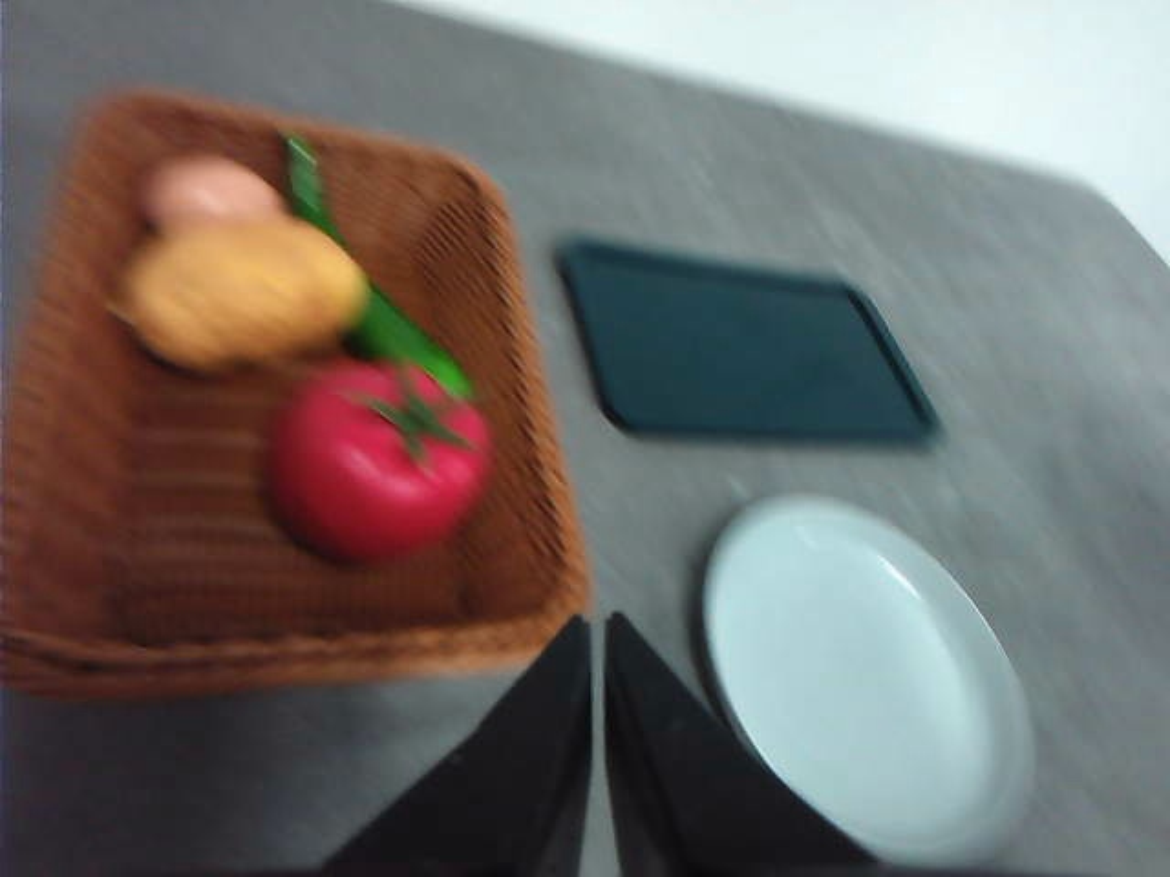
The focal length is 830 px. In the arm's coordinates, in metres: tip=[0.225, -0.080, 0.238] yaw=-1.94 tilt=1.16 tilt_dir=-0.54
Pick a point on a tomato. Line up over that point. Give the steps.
Tomato: pixel (375, 461)
Where the gripper would land: below the picture
Gap right in the picture ≈ -0.036 m
Gap up in the picture ≈ 0.137 m
Picture right, in the arm's axes = (cos(yaw), sin(yaw)) = (cos(-1.94), sin(-1.94)) = (-0.361, -0.933)
Picture up, in the arm's axes = (-sin(yaw), cos(yaw)) = (0.933, -0.361)
Move = gap right × picture right + gap up × picture up = -0.036 × (-0.361, -0.933) + 0.137 × (0.933, -0.361) = (0.141, -0.016) m
New position = tip + move = (0.225, -0.080) + (0.141, -0.016) = (0.366, -0.096) m
Distance to move = √(0.141² + (-0.016)²) = 0.142 m
Lined up already (within 0.02 m)? 0.142 ≥ 0.02, so no
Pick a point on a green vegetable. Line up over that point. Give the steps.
Green vegetable: pixel (375, 318)
Where the gripper would land: below the picture
Gap right in the picture ≈ -0.052 m
Gap up in the picture ≈ 0.250 m
Picture right, in the arm's axes = (cos(yaw), sin(yaw)) = (cos(-1.94), sin(-1.94)) = (-0.361, -0.933)
Picture up, in the arm's axes = (-sin(yaw), cos(yaw)) = (0.933, -0.361)
Move = gap right × picture right + gap up × picture up = -0.052 × (-0.361, -0.933) + 0.250 × (0.933, -0.361) = (0.252, -0.042) m
New position = tip + move = (0.225, -0.080) + (0.252, -0.042) = (0.477, -0.122) m
Distance to move = √(0.252² + (-0.042)²) = 0.255 m
Lined up already (within 0.02 m)? 0.255 ≥ 0.02, so no
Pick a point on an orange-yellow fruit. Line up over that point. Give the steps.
Orange-yellow fruit: pixel (247, 293)
Where the gripper would land: below the picture
Gap right in the picture ≈ -0.101 m
Gap up in the picture ≈ 0.213 m
Picture right, in the arm's axes = (cos(yaw), sin(yaw)) = (cos(-1.94), sin(-1.94)) = (-0.361, -0.933)
Picture up, in the arm's axes = (-sin(yaw), cos(yaw)) = (0.933, -0.361)
Move = gap right × picture right + gap up × picture up = -0.101 × (-0.361, -0.933) + 0.213 × (0.933, -0.361) = (0.235, 0.017) m
New position = tip + move = (0.225, -0.080) + (0.235, 0.017) = (0.460, -0.063) m
Distance to move = √(0.235² + 0.017²) = 0.236 m
Lined up already (within 0.02 m)? 0.236 ≥ 0.02, so no
